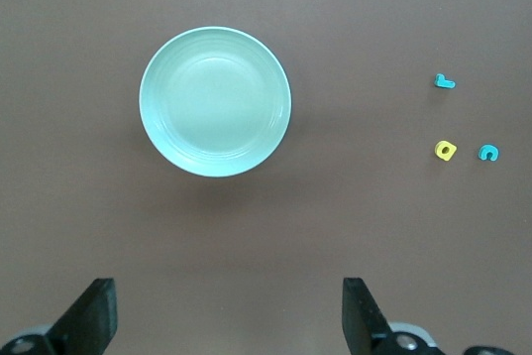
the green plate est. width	7.7 inches
